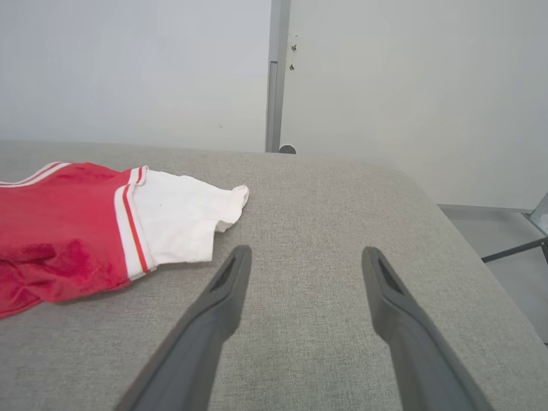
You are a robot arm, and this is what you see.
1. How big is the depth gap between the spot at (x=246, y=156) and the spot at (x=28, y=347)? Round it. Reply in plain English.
By about 24 cm.
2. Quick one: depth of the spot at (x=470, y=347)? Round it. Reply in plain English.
It's about 21 cm away.
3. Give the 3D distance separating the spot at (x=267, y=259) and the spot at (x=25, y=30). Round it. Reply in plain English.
Looks like 61 cm.
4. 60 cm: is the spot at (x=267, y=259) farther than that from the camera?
No
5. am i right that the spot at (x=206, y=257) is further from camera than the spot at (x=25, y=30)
No
